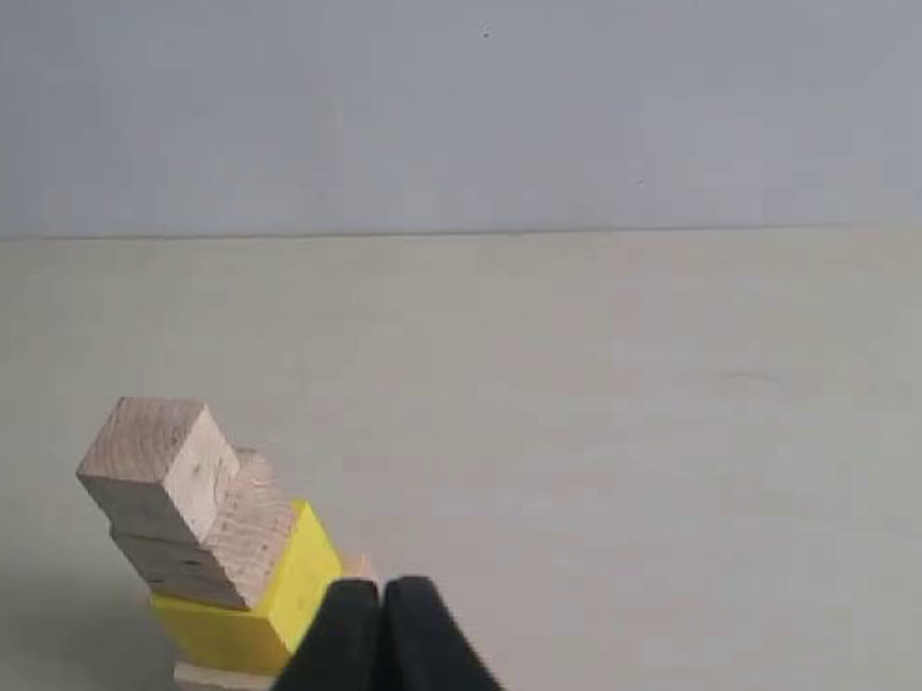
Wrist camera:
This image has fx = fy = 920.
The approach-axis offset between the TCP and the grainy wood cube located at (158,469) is 7.8 inches.
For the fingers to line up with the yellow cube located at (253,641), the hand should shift 2.0 inches to the left.
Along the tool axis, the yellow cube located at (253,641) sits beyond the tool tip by 9.4 inches.
